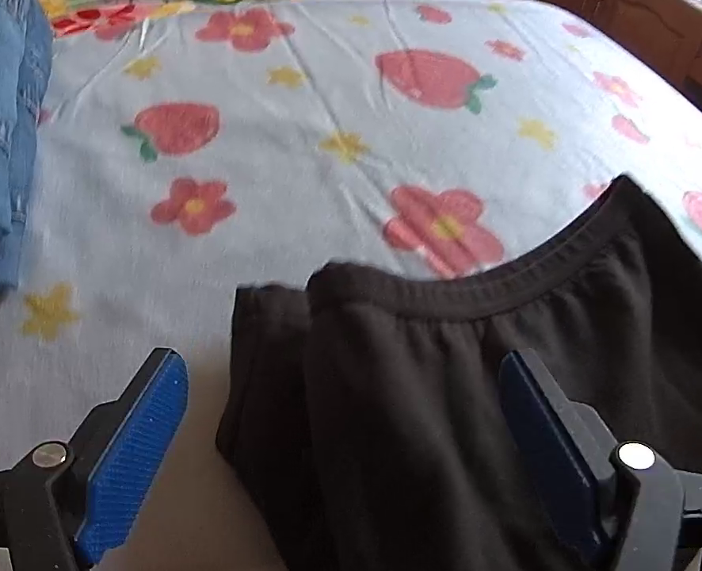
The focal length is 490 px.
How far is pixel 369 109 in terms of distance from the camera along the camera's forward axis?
0.830ft

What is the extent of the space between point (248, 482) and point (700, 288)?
193mm

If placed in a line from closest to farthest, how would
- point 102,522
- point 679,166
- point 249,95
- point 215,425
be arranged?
1. point 102,522
2. point 215,425
3. point 249,95
4. point 679,166

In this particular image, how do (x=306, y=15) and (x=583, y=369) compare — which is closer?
(x=583, y=369)

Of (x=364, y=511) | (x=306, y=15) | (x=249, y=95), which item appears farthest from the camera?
(x=306, y=15)

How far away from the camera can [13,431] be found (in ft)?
0.412

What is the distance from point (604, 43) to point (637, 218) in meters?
0.307

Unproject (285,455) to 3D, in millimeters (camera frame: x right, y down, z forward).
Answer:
(-18, 47, 130)

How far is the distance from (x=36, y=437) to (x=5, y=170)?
9.8cm

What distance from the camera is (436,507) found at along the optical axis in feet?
0.366

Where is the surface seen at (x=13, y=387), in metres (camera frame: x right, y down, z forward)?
(-0.112, 0.037, 0.134)

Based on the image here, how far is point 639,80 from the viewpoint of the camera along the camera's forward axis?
0.352 m

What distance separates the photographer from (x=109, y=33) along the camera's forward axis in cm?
27.7

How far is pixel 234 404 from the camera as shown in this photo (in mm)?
138

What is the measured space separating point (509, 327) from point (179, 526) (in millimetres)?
122

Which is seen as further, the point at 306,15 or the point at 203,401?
the point at 306,15

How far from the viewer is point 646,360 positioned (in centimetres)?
16.2

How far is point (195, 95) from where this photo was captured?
0.241m

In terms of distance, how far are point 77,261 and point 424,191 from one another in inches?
5.97

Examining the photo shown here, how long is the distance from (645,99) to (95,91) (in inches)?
15.87

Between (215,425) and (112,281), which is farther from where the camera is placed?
(112,281)

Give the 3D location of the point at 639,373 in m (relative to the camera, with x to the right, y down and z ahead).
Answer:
(0.106, 0.035, 0.157)

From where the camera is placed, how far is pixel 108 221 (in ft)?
0.599
